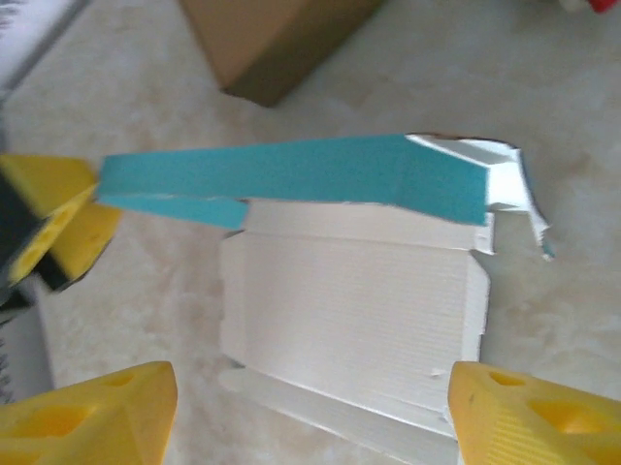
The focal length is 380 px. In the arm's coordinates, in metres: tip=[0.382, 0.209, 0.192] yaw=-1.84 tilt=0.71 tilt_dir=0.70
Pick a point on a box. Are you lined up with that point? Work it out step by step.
Box: pixel (262, 46)
Where the gripper would land if lowered vertically: (475, 275)
Gap right in the picture: about -0.126 m
Gap up in the picture: about 0.151 m
Picture right, in the arm's axes = (cos(yaw), sin(yaw)) = (cos(-1.84), sin(-1.84)) = (-0.266, -0.964)
Picture up, in the arm's axes = (-sin(yaw), cos(yaw)) = (0.964, -0.266)
Move = gap right * picture right + gap up * picture up = -0.126 * (-0.266, -0.964) + 0.151 * (0.964, -0.266) = (0.179, 0.081) m
Goal = tip + move = (0.382, 0.209) + (0.179, 0.081) = (0.561, 0.290) m
Length of the move = sqrt(0.179^2 + 0.081^2) = 0.196 m
Lined up (within 0.02 m)? 0.196 >= 0.02, so no
